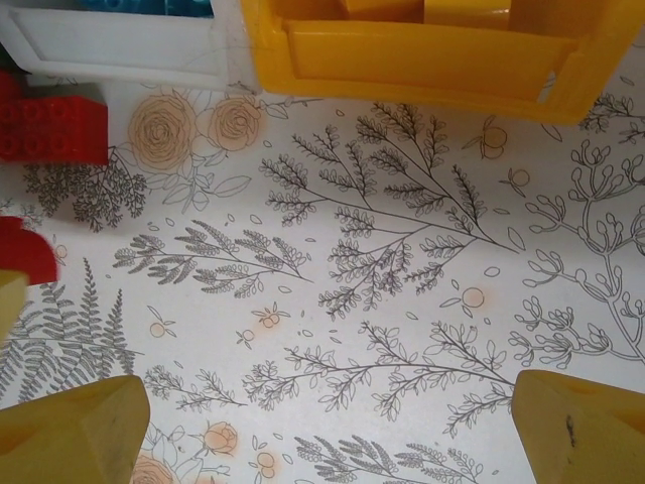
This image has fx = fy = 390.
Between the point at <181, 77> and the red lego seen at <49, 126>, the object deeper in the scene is the red lego seen at <49, 126>.
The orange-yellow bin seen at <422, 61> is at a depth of 13.4 centimetres.
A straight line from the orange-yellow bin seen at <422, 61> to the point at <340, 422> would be 16.1 centimetres long.
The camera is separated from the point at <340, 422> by 18.8 centimetres.
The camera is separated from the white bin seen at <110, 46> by 16.2 centimetres.
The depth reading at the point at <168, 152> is 20.3 centimetres.
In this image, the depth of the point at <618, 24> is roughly 10.9 centimetres.
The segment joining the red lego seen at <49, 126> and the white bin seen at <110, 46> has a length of 6.2 centimetres.
